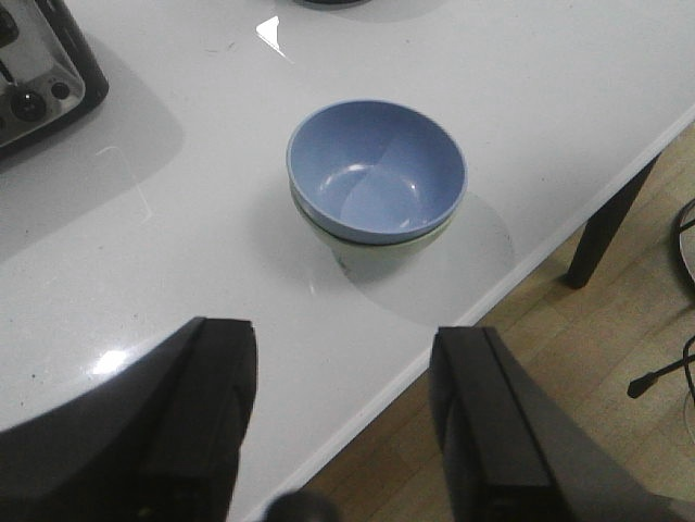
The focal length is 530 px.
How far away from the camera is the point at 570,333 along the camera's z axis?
118.6cm

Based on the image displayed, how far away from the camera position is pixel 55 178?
19.02 inches

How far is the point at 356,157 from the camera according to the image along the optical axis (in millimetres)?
448

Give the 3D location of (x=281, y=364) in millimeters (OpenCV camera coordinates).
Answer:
(-48, 91, 381)

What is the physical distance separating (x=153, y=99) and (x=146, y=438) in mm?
515

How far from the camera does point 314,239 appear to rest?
43.9cm

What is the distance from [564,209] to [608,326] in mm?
869

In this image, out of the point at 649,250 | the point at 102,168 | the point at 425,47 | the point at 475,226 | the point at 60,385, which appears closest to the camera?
the point at 60,385

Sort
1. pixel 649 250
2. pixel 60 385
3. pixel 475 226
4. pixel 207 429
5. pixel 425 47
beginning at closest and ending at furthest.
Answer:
pixel 207 429 < pixel 60 385 < pixel 475 226 < pixel 425 47 < pixel 649 250

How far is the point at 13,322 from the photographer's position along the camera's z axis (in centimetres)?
40.4

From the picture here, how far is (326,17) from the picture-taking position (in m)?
0.604

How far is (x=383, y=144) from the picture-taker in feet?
1.467

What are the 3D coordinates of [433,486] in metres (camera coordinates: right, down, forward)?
(0.166, 0.484, 1.041)

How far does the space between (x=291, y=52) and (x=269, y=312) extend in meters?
0.305

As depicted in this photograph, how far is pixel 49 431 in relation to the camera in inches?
2.89

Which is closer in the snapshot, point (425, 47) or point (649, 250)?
point (425, 47)

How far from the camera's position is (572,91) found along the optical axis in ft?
1.725

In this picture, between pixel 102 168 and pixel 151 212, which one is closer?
pixel 151 212

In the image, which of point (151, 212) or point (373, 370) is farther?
point (151, 212)

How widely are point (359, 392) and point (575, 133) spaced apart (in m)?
0.313

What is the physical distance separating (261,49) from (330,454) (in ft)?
1.377

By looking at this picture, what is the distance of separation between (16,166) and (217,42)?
237 mm

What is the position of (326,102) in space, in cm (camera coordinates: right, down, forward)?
(-2.2, -13.3, 52.8)
